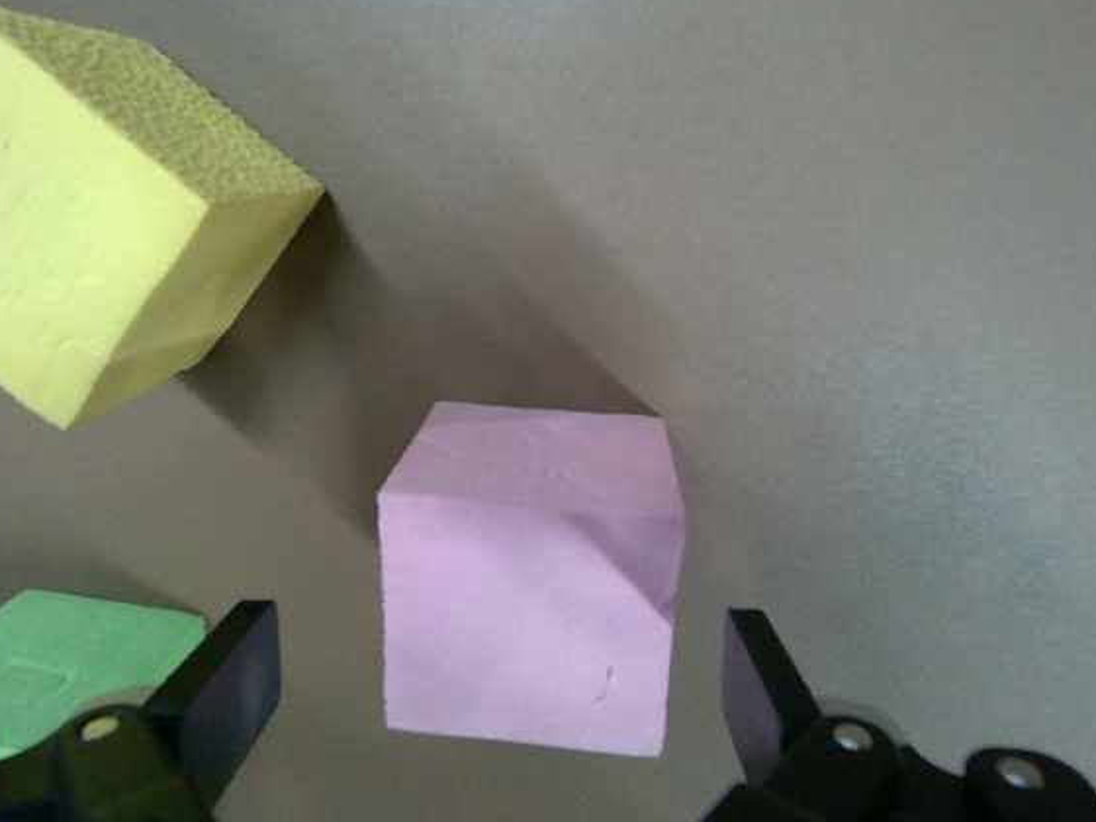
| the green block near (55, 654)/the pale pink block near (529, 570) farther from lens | The green block |
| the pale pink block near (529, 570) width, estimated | 6.2cm |
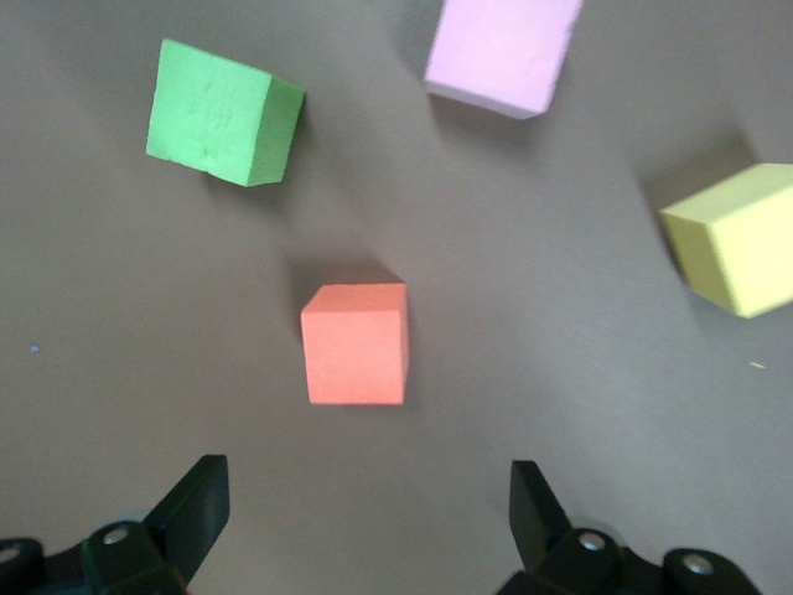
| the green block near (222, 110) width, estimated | 8.0cm |
